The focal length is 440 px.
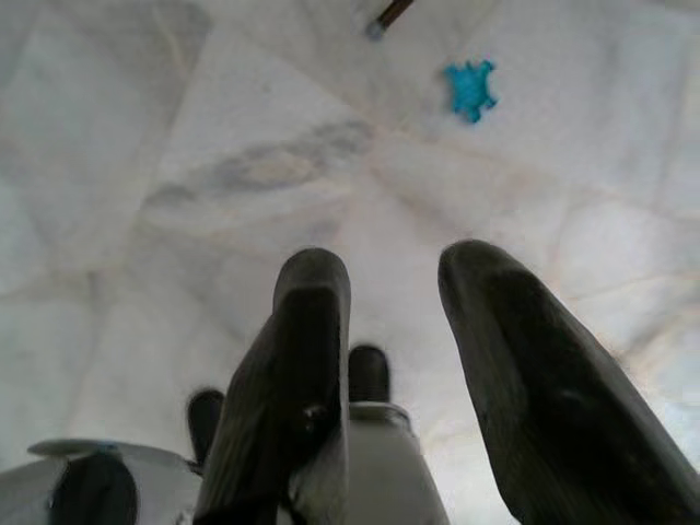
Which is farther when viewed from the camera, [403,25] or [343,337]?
[403,25]

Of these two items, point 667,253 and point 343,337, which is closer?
point 343,337

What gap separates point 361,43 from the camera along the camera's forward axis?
2.194 ft

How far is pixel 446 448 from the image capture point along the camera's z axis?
2.009 feet

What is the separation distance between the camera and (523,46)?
2.095ft

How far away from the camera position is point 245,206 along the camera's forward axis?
676 mm

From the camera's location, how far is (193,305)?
2.211 feet

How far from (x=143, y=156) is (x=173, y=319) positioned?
270 mm

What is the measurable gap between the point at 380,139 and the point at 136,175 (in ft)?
1.305

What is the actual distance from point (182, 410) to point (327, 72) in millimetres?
561

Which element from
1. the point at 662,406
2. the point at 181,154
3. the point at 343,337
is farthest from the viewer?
the point at 181,154

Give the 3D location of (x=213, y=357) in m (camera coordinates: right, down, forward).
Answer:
(-0.206, 0.150, 0.664)

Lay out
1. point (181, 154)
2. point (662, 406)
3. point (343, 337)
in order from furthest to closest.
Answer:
point (181, 154)
point (662, 406)
point (343, 337)

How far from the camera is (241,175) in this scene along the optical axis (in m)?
0.681

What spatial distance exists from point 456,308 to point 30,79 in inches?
40.14

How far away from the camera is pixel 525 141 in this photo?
631 millimetres

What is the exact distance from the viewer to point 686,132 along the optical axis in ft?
2.003

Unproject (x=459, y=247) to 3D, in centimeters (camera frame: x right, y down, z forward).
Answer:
(2.3, -0.2, 9.3)

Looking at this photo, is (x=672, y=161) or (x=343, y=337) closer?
(x=343, y=337)

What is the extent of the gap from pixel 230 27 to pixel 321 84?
18.4 centimetres

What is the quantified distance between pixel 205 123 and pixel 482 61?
434 millimetres

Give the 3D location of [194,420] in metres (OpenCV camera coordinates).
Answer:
(-0.216, 0.225, 0.606)

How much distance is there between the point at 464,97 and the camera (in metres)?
0.626
